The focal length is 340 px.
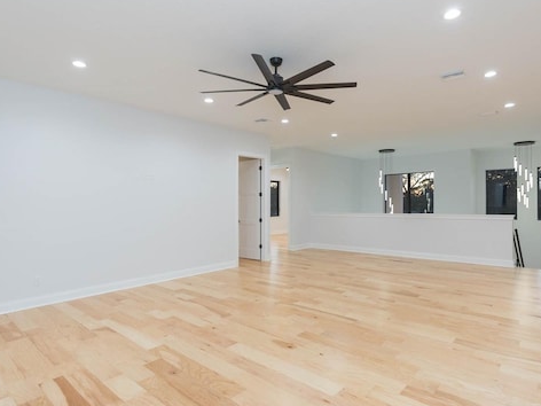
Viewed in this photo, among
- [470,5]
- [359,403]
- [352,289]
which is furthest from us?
[352,289]

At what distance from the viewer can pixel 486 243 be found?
22.1 feet

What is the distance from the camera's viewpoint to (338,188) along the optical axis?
10.8m

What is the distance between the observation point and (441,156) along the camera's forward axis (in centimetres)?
1003

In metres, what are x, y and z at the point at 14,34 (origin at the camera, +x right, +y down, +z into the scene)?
(-2.28, -1.49, 3.14)

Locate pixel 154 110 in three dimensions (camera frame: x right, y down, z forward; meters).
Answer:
(-1.85, -1.47, 5.51)

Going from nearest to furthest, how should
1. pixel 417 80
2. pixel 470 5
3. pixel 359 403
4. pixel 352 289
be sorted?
pixel 359 403
pixel 470 5
pixel 417 80
pixel 352 289

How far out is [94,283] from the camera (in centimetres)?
483

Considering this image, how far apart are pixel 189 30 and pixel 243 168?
4861 millimetres

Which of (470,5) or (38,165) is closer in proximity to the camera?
(470,5)

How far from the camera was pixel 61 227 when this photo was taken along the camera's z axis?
4.56m

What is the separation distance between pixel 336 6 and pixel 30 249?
14.4 ft

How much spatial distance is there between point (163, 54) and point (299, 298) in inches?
129

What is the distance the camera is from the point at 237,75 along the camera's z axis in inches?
158

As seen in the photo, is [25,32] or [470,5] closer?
[470,5]

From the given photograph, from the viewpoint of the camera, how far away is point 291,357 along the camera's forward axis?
275cm

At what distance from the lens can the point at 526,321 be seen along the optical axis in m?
3.44

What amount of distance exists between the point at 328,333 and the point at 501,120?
218 inches

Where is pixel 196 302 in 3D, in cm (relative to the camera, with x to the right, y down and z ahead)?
(-94, 128, 436)

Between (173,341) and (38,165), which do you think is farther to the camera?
(38,165)

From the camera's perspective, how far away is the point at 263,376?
8.06 ft

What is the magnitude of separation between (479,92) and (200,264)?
5.16 meters

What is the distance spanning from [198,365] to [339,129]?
5454 millimetres
